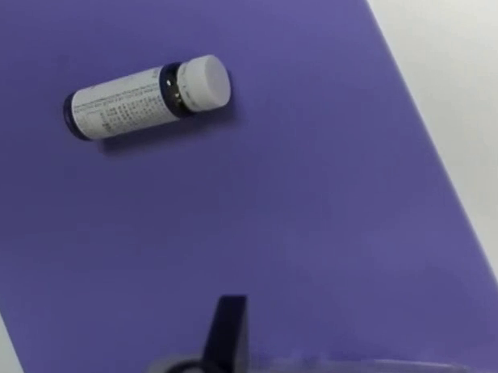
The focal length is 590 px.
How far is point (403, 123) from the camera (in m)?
0.239
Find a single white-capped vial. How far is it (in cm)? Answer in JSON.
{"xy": [134, 104], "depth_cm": 26.1}
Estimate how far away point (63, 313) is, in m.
0.325
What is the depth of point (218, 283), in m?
0.283
